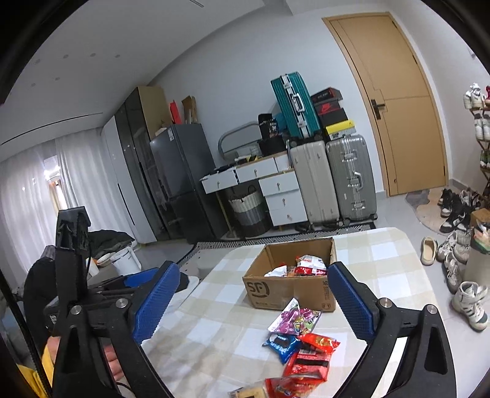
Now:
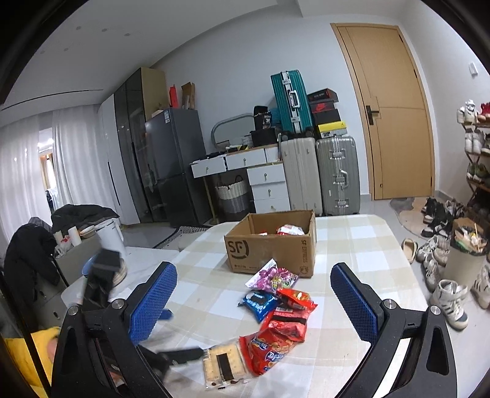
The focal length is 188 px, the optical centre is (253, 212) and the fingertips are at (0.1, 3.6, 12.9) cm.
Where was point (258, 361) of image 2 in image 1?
out of view
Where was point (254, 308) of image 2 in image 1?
[278, 351]
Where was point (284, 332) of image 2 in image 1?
[307, 375]
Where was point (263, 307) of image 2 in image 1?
[287, 350]
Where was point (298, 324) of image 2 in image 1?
[320, 367]
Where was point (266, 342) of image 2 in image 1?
[290, 390]
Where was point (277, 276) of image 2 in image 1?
[299, 317]
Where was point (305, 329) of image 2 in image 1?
[327, 370]
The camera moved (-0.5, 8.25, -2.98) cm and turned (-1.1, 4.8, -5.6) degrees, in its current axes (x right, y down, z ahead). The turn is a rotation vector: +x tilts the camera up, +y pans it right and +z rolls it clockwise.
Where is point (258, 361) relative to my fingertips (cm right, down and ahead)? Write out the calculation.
In image 1: out of view, so can't triangulate
Depth by eye ≈ 21.0 cm
Right of the camera ≈ 0.7 cm
Down from the camera ≈ 21.6 cm
Offset = (right, down, depth) − fingertips = (0.7, 21.6, 21.0) − (0.1, 3.6, 12.9) = (0.6, 18.0, 8.1) cm
If I closed now, would that point be between the fingertips? no
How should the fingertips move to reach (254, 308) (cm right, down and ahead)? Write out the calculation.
In image 1: (278, 351)
Lens distortion: too large to triangulate
Depth by eye ≈ 32.9 cm
Right of the camera ≈ 0.1 cm
Down from the camera ≈ 18.6 cm
Offset = (right, down, depth) − fingertips = (0.1, 18.6, 32.9) − (0.1, 3.6, 12.9) = (0.0, 15.0, 20.0) cm
If I closed now, would that point be between the fingertips? no
